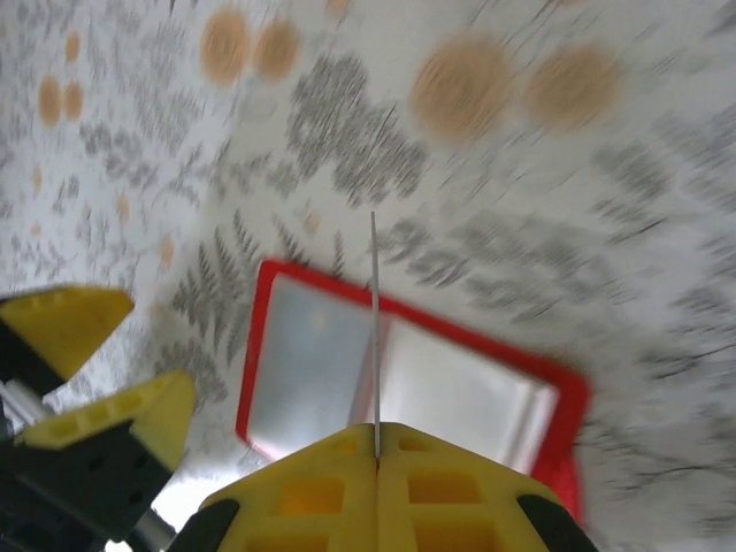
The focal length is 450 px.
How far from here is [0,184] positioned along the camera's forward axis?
0.433m

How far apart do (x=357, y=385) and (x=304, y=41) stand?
16.7 cm

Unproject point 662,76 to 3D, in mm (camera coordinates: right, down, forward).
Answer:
(93, -64, 142)

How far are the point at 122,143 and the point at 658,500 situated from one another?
1.179 feet

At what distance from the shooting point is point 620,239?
0.152 metres

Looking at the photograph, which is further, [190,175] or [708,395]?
[190,175]

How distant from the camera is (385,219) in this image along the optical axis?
20.2 centimetres

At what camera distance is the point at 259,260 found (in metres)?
0.248

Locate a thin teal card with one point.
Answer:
(376, 323)

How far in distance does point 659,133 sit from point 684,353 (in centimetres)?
7.2

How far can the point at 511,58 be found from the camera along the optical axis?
6.55 inches

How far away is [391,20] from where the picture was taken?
0.629 ft

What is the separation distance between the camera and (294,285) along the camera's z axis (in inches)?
8.55

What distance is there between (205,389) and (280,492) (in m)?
0.238

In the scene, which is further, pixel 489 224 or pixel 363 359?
pixel 363 359

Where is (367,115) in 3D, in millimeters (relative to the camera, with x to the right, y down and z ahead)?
(-2, -72, 202)

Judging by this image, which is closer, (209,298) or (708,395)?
(708,395)

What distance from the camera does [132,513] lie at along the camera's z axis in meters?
0.183
